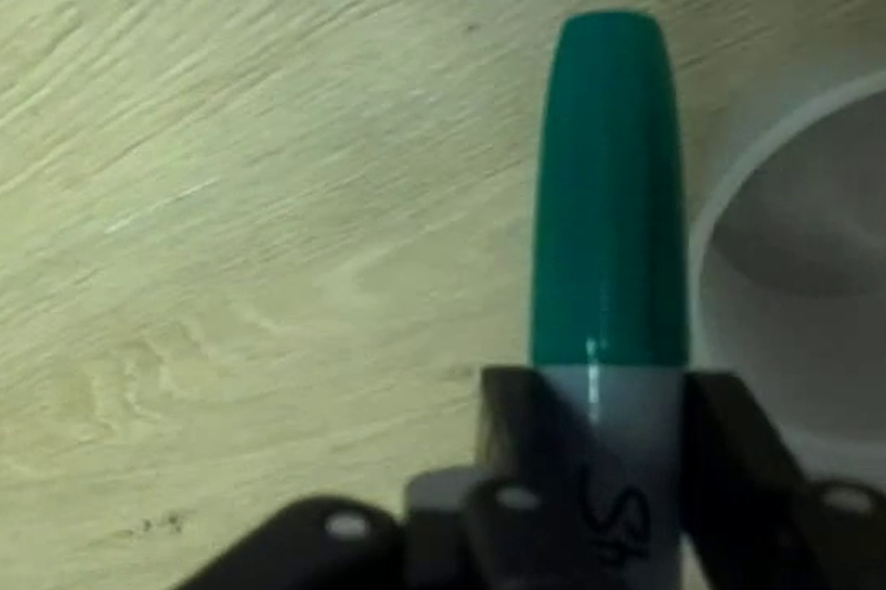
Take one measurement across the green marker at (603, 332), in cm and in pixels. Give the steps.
Real size ≈ 2.2 cm
Edge pixels: (530, 332), (686, 332)
Size in pixels = 686 - 530 = 156 px
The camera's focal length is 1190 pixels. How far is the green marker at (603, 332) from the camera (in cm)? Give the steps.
Distance = focal length * real size / size in pixels = 1190 * 2.2 / 156 = 16.8 cm
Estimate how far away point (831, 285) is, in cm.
37.4
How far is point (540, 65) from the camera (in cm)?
34.6
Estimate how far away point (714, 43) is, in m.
0.341
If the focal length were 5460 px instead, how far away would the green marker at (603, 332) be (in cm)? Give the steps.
Distance = focal length * real size / size in pixels = 5460 * 2.2 / 156 = 77.0 cm
